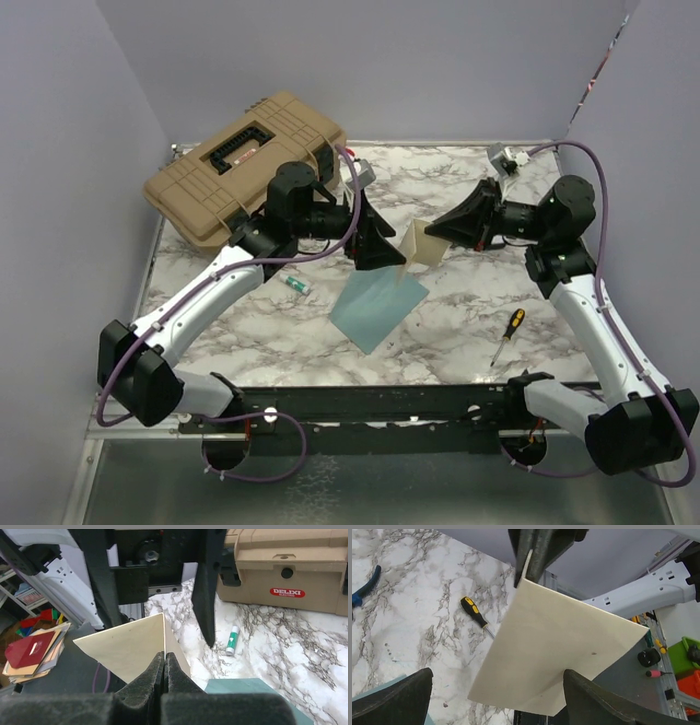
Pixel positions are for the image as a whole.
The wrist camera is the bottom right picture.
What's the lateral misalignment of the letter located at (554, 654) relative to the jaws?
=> 34 millimetres to the right
